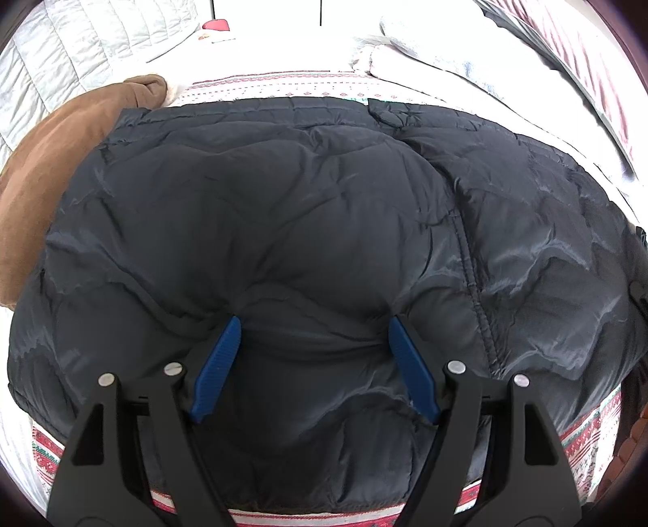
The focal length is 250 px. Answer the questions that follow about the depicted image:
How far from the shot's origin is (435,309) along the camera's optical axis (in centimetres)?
11.4

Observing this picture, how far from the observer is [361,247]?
0.396 ft

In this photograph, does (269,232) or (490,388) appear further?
(269,232)

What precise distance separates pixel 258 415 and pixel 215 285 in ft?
0.21

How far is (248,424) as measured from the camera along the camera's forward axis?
89 millimetres

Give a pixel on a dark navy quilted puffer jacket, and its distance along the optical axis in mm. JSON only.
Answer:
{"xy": [308, 227], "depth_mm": 123}

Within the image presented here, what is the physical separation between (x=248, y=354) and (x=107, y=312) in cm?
8.5

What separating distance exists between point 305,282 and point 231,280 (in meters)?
0.04

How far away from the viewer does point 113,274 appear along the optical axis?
10.8cm

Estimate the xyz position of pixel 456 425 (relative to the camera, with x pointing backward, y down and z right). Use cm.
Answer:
(-4.7, 4.4, 3.7)

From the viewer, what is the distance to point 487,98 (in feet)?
0.93

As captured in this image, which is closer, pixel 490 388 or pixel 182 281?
pixel 490 388

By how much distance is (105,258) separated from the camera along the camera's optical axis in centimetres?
10.7

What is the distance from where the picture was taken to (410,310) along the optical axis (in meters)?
0.12

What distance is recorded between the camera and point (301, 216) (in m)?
0.13

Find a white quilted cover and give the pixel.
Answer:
(81, 44)

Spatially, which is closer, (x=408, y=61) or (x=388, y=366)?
(x=388, y=366)

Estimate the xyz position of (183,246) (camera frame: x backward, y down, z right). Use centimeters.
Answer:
(-11.8, -0.7, -6.9)

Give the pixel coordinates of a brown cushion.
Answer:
(48, 162)

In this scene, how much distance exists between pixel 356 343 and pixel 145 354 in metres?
0.10
